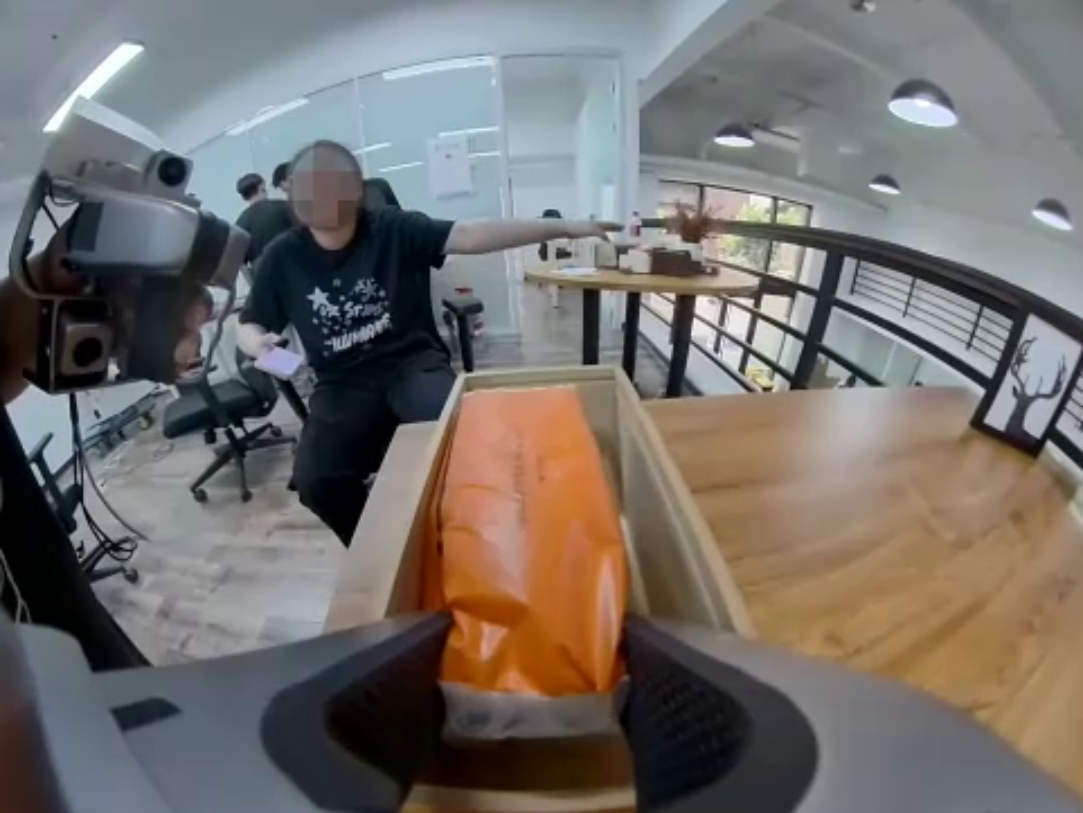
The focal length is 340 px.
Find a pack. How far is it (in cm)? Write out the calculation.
Position in the image: (523, 525)
Opposite edges: (439, 566), (626, 558)
Apparent size = √((626 − 439)² + (566 − 558)²) = 187 px
Actual size ≈ 5.8 cm
Depth = focal length × actual size ÷ apparent size = 340 × 5.8 ÷ 187 = 10.5 cm
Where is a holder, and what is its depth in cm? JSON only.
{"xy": [674, 503], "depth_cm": 13.7}
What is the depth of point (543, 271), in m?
1.282
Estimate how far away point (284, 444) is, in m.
1.793
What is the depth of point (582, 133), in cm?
219.4
